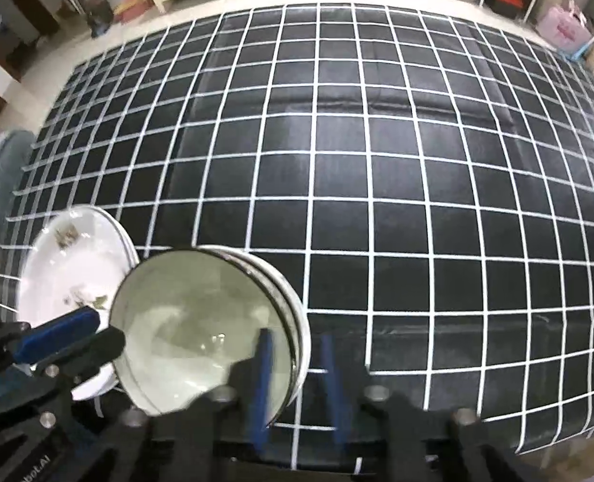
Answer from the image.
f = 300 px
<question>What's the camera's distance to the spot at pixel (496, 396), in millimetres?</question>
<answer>Roughly 191 mm.</answer>
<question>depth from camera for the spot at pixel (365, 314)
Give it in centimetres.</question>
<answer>About 23.1 cm from the camera.</answer>
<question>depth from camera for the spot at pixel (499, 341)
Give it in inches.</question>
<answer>I'd say 8.2 in.</answer>
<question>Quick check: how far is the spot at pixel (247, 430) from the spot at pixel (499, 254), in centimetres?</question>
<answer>Approximately 26.9 cm.</answer>
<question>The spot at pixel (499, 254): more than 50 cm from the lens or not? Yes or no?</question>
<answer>No</answer>
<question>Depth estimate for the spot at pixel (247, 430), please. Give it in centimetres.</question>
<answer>It's about 6.2 cm away.</answer>
